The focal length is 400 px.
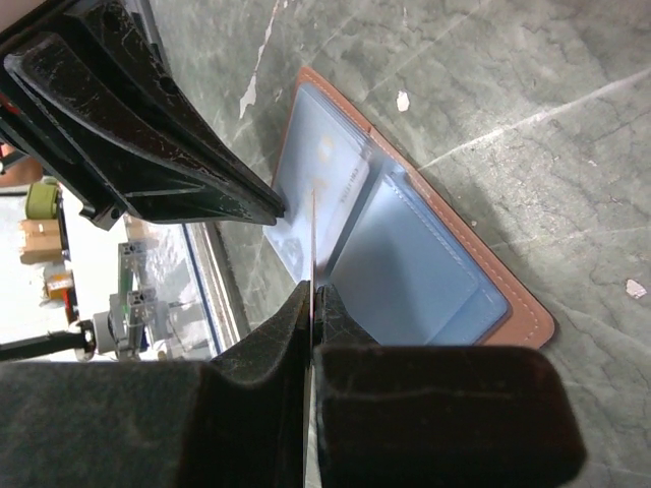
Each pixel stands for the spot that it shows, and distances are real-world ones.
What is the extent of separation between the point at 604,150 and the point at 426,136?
0.196 feet

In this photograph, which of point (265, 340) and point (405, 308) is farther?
point (405, 308)

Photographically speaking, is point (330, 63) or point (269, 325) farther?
point (330, 63)

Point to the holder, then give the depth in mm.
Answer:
(448, 218), 139 mm

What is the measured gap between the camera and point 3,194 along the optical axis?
2963mm

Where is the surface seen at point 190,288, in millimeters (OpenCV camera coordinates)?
(-168, 56, 472)

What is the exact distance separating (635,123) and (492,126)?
38 mm

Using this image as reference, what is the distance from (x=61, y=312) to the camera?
8.537 ft

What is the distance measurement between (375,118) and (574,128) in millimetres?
81

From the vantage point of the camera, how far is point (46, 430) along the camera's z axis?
0.03m

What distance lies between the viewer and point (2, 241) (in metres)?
2.74

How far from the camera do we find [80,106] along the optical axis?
16.1 centimetres

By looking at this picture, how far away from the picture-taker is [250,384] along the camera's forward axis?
0.04 metres

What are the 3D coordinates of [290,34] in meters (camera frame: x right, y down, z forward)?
(-0.023, -0.112, 0.216)

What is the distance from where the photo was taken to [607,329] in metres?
0.10

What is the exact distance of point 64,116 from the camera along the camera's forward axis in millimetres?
170

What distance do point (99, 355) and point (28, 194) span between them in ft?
8.08

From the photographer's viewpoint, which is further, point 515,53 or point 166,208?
point 166,208
